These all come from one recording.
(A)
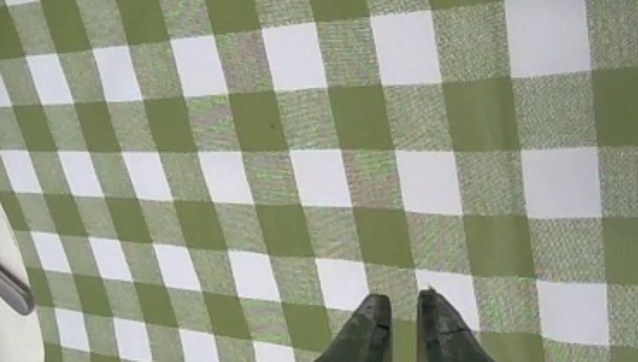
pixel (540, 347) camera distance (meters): 0.260
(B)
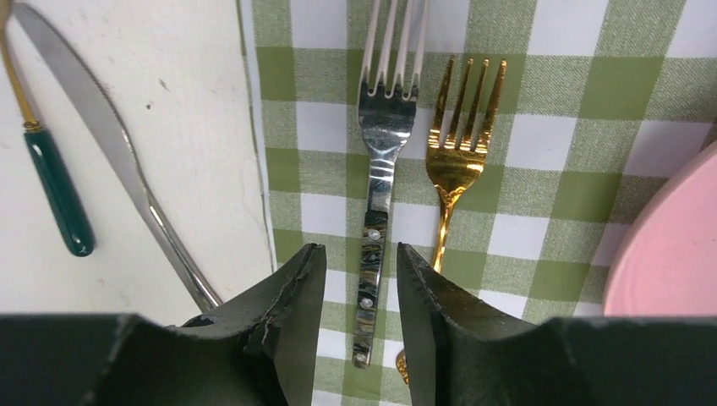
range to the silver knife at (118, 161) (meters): 0.219
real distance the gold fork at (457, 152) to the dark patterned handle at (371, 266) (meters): 0.076
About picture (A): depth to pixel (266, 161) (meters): 0.306
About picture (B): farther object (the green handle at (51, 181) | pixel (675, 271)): green handle at (51, 181)
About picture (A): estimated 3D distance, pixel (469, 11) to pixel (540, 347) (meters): 0.122
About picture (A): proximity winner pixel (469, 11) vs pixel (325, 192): pixel (469, 11)
